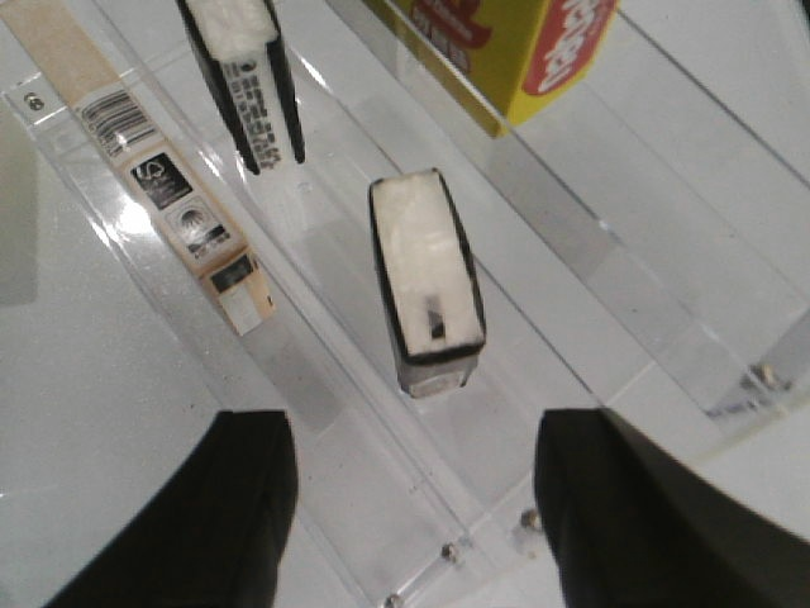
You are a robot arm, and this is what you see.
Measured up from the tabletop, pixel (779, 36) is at 0.0 centimetres.
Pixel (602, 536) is 22.6 centimetres above the tabletop.
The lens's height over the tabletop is 31.2 centimetres.
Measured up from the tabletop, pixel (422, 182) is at 15.1 centimetres.
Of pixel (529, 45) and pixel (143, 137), pixel (529, 45) is higher.
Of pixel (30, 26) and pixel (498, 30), pixel (30, 26) is lower.
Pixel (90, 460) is 0.0 centimetres above the tabletop.
